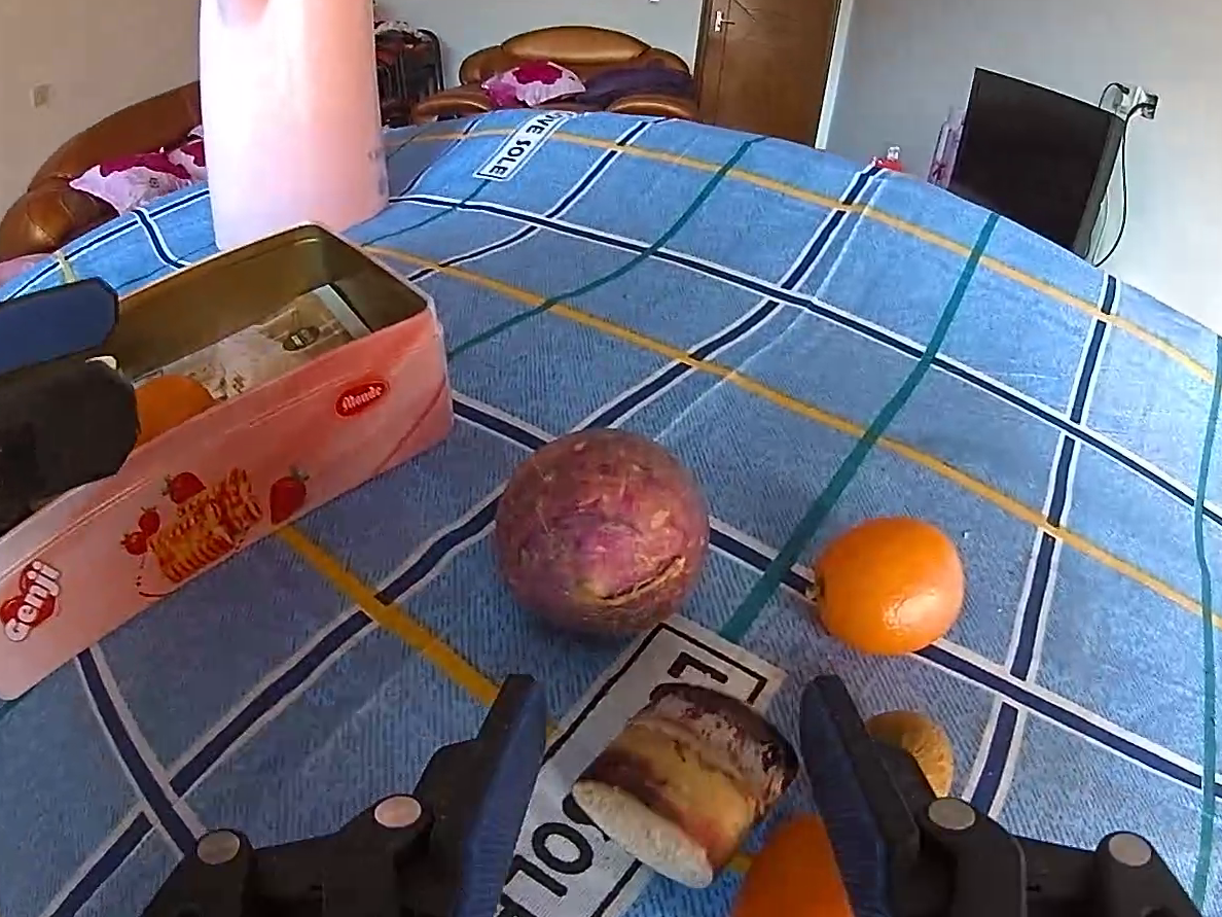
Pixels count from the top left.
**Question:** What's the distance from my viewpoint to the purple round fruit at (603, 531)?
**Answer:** I'd estimate 130 mm.

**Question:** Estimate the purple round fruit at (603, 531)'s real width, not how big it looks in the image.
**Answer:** About 48 mm, judging by the image.

